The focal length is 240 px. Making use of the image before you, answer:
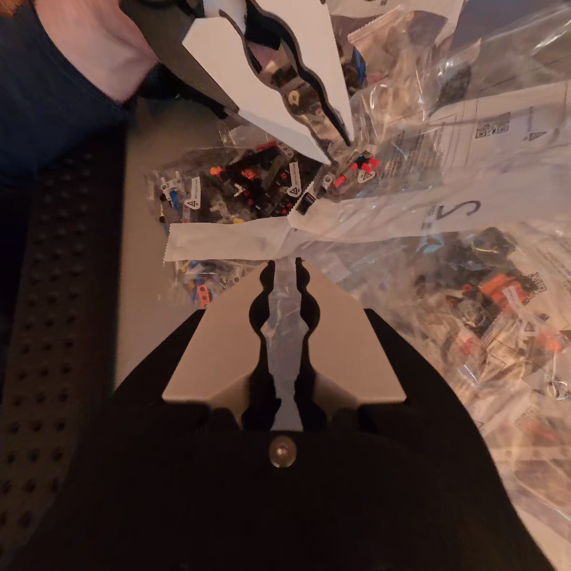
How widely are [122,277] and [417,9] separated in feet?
1.189

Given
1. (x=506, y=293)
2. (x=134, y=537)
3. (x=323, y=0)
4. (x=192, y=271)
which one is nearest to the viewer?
(x=134, y=537)

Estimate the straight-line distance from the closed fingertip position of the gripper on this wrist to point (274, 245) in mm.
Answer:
61

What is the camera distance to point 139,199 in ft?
0.871

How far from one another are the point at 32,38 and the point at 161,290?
0.748 feet

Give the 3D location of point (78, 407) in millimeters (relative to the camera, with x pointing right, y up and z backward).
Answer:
(-172, -101, -199)

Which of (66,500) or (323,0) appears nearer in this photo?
(66,500)

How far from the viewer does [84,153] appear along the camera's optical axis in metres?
0.265

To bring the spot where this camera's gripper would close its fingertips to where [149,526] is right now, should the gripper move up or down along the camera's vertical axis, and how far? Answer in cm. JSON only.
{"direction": "down", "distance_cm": 5.5}

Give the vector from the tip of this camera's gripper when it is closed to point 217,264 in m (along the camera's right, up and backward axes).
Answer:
(-0.063, 0.005, -0.067)

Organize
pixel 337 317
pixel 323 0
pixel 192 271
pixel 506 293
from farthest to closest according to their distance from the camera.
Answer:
pixel 192 271, pixel 506 293, pixel 323 0, pixel 337 317

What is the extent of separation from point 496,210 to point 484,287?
7.2 centimetres

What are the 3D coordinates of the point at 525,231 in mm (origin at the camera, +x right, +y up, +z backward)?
(188, 42, -187)

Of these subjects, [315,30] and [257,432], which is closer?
[257,432]

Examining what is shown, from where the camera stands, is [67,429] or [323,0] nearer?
[323,0]

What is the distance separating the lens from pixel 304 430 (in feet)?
0.629

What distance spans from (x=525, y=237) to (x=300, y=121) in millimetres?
192

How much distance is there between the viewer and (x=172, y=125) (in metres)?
0.282

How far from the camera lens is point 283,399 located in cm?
19.9

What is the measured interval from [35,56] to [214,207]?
187 mm

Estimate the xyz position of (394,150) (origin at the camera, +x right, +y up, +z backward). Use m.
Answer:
(0.096, 0.120, -0.211)

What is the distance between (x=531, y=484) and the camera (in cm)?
15.1

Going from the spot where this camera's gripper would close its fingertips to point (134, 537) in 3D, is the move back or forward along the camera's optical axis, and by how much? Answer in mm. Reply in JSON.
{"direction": "back", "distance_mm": 114}

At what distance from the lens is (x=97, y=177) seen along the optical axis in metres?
0.257

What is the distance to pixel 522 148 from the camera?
0.595 feet

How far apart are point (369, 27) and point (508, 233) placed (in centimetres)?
21.3

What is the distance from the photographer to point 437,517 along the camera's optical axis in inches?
1.62
